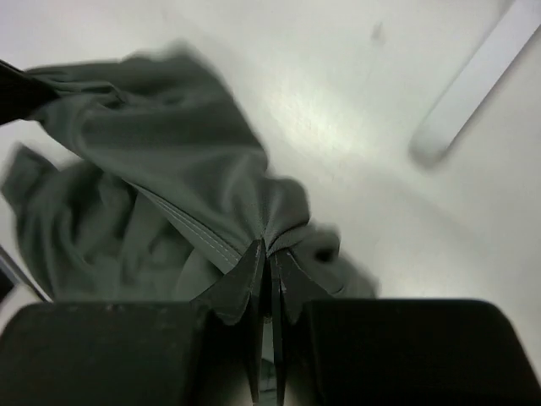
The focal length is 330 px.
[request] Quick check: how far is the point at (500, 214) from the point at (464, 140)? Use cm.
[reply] Close to 7 centimetres.
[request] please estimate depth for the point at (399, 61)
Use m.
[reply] Looks like 0.31 metres.
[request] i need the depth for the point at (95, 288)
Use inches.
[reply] About 12 inches.
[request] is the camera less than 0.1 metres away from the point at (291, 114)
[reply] No
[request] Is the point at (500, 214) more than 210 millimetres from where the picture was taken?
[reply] Yes
